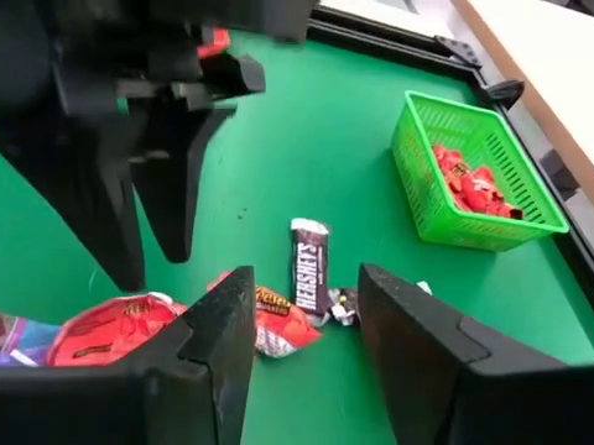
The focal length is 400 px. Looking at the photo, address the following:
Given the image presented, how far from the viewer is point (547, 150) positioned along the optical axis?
0.611 metres

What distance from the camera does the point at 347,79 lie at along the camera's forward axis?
488 millimetres

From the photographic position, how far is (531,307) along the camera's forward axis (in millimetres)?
354

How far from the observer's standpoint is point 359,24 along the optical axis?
569 millimetres

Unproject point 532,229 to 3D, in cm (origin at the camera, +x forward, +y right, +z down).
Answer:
(33.1, 18.5, 0.5)

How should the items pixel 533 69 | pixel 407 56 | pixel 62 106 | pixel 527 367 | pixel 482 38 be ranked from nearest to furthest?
pixel 527 367 < pixel 62 106 < pixel 407 56 < pixel 533 69 < pixel 482 38

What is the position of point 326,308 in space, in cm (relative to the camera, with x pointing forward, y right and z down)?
(27.6, 1.9, 5.9)

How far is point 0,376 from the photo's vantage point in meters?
0.033

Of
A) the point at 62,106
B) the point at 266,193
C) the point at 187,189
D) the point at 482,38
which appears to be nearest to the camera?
the point at 62,106

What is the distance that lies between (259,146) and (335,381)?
21.0cm

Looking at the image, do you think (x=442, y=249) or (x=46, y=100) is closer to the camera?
(x=46, y=100)

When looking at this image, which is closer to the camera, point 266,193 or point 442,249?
point 266,193

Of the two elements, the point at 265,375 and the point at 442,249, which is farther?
the point at 442,249

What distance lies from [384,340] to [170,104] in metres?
0.143

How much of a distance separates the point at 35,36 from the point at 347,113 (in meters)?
0.374

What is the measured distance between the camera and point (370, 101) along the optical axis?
47.2 cm

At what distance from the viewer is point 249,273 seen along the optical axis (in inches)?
3.93

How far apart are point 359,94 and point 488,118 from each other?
139 mm

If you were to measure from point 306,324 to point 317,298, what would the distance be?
3.5 centimetres

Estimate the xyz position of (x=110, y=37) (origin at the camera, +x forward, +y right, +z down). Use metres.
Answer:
(0.127, -0.062, -0.061)

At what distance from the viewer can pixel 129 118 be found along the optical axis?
5.25 inches

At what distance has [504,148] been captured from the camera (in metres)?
0.407

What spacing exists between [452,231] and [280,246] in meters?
0.143
